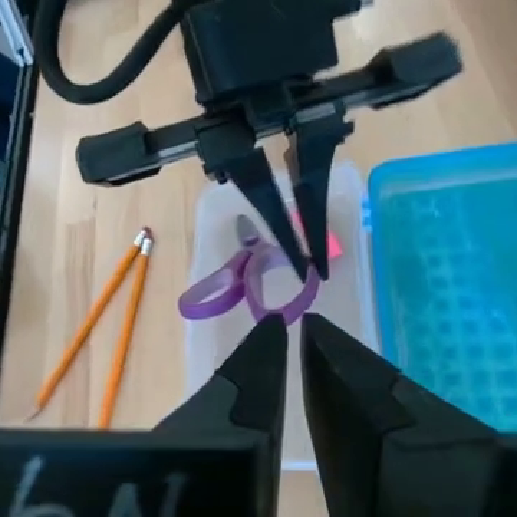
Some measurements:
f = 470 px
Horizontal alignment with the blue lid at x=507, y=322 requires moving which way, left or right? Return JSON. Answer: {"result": "right"}
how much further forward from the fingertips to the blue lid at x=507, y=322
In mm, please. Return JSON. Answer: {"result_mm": 182}
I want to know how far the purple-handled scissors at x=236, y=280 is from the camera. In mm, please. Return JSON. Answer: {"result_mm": 244}
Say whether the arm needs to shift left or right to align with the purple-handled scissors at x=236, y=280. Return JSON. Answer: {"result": "left"}
